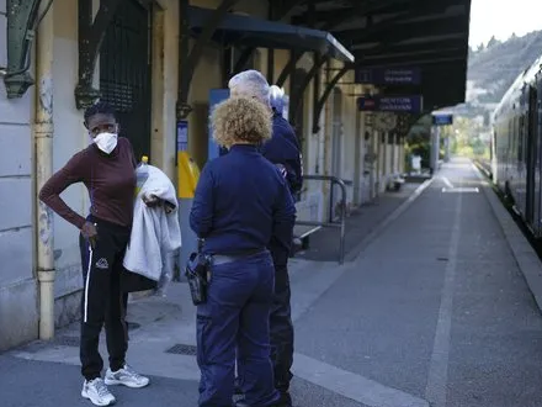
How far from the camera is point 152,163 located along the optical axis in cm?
821

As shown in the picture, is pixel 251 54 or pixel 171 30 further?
pixel 251 54

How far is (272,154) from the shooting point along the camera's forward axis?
4431 millimetres

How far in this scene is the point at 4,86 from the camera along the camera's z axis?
5371 millimetres

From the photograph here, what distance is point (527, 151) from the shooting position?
530 inches

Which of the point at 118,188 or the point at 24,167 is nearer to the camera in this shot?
the point at 118,188

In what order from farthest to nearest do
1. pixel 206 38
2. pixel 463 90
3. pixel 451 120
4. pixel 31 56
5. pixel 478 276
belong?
pixel 451 120 → pixel 463 90 → pixel 478 276 → pixel 206 38 → pixel 31 56

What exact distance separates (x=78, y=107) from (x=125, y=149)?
6.74 feet

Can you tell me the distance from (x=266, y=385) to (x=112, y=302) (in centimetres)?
117

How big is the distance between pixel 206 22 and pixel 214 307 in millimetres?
5194

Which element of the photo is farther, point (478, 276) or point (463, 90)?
point (463, 90)

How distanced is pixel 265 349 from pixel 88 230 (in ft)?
4.19

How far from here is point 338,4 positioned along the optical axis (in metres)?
13.7

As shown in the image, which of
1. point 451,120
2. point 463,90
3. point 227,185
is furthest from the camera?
point 451,120

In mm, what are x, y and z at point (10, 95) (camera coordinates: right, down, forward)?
(-1862, -771, 5399)

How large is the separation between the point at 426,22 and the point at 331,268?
7.29 meters

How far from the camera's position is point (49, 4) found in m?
5.39

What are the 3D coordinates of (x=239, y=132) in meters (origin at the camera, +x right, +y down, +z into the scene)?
(-0.16, -0.35, 3.83)

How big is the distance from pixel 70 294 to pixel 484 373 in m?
3.37

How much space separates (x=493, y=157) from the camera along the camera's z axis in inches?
1414

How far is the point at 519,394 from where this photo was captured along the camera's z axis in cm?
507

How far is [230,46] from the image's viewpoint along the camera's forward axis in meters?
9.90

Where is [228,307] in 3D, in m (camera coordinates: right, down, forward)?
(-0.21, 0.52, 3.79)
